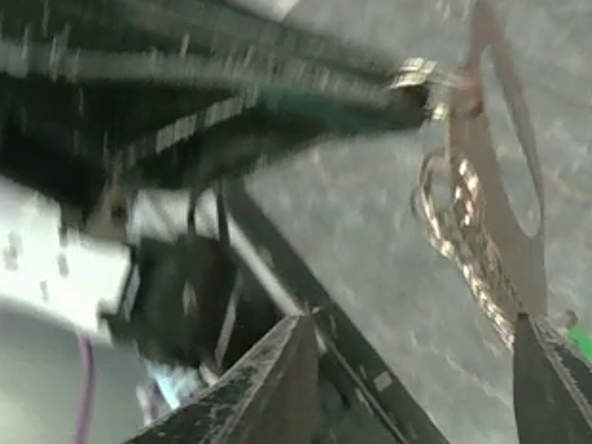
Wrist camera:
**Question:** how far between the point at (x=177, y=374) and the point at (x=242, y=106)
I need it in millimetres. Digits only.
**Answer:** 505

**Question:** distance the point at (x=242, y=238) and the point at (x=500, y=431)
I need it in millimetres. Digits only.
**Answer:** 278

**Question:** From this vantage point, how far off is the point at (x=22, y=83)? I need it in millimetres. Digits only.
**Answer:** 200

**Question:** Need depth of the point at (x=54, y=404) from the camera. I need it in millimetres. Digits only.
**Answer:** 731

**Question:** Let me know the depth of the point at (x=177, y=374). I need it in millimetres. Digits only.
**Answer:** 674

